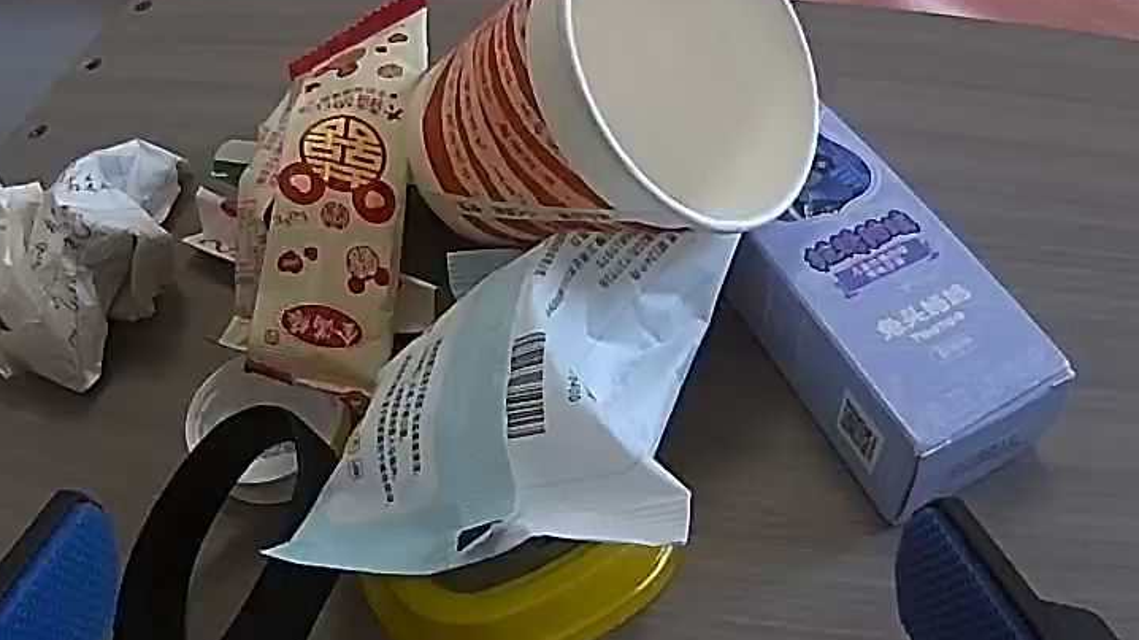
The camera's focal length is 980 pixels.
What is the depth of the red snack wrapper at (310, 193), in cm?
23.6
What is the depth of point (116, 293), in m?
0.26
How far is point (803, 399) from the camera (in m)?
0.22
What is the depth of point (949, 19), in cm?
31.8
